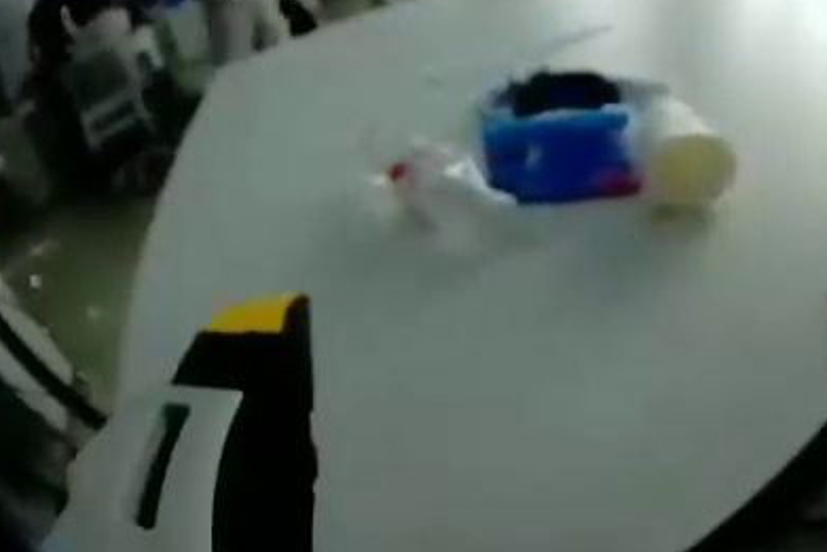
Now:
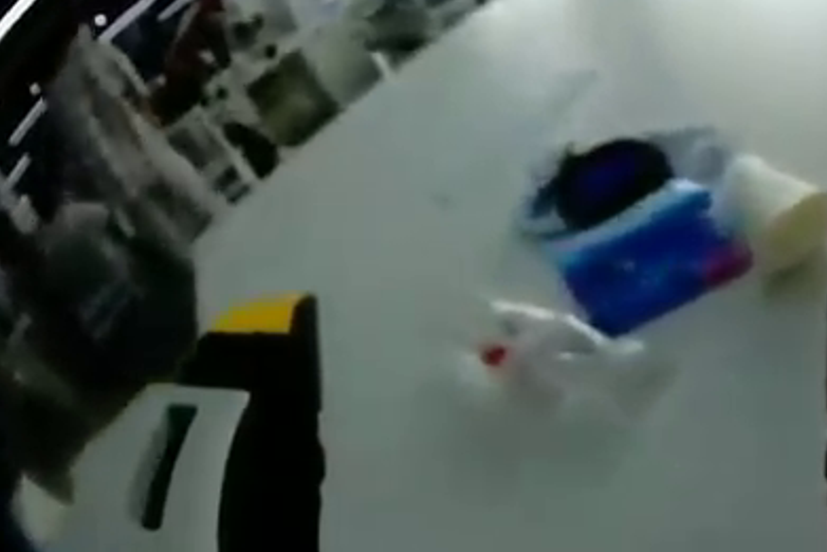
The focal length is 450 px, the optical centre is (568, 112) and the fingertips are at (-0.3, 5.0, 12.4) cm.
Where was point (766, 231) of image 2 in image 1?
[657, 158]
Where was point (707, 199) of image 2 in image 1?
[624, 121]
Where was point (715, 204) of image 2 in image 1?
[630, 127]
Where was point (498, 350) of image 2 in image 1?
[400, 168]
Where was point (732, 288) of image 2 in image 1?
[620, 203]
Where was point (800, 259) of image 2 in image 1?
[687, 202]
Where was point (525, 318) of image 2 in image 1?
[432, 150]
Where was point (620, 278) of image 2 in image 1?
[525, 158]
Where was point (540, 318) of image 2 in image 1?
[443, 153]
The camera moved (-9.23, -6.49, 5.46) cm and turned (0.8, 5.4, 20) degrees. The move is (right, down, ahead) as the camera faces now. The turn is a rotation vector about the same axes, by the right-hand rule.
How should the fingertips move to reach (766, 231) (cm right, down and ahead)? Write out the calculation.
Match in image 1: (657, 158)
Lens distortion: too large to triangulate
Depth: about 27.2 cm
Right of the camera: about 13.2 cm
Down from the camera: about 7.9 cm
Offset = (right, down, depth) - fingertips = (13.2, 7.9, 27.2) - (-0.3, 5.0, 12.4) = (13.5, 2.9, 14.8) cm
If I closed now, would that point be between the fingertips? no
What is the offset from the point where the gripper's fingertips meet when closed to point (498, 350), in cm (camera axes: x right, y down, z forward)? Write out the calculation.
Match in image 1: (400, 168)
Lens distortion: large, but it mostly cancels out here
With the camera's turn undone = (400, 168) rotated by (-0.8, -5.4, -20) degrees = (382, 240)
Shift in x = 382 - 498 = -116 px
Pixels from centre = 382 - 568 = -186 px
Depth = (focal length * move right - pixels from centre * move ahead) / shift = (450 * (-9.23) - (-186) * 5.46) / (-116) = (-4153.5 - (-1015.56)) / (-116) = -3137.94 / (-116) = 27.1 cm
Right of the camera: about -4.7 cm
Down from the camera: about 16.1 cm
Offset = (right, down, depth) - fingertips = (-4.7, 16.1, 27.1) - (-0.3, 5.0, 12.4) = (-4.4, 11.1, 14.7) cm
If I closed now, would that point be between the fingertips? no
